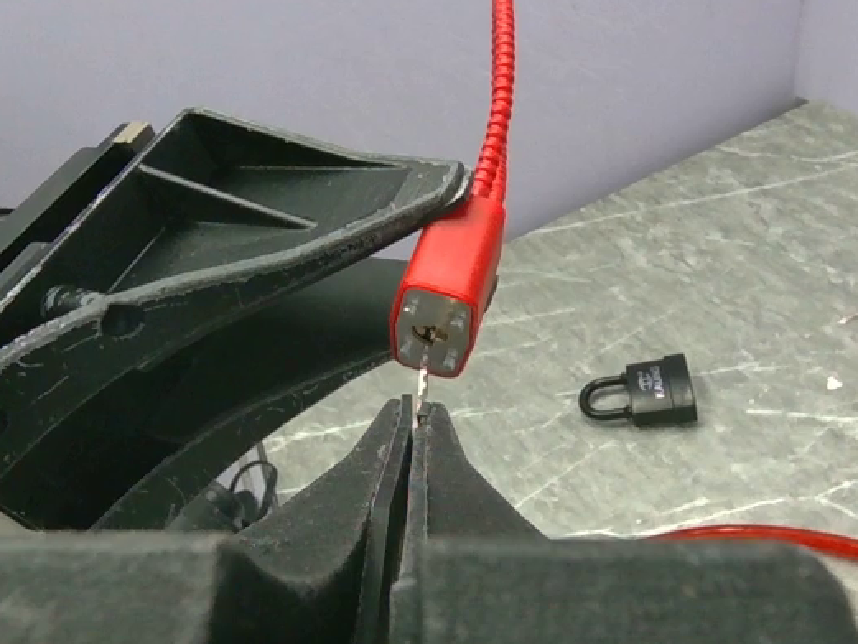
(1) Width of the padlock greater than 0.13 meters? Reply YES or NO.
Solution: NO
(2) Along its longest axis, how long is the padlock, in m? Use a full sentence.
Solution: Along its longest axis, the padlock measures 0.087 meters.
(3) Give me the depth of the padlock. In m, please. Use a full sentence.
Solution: The camera sees the padlock at a depth of 0.558 meters.
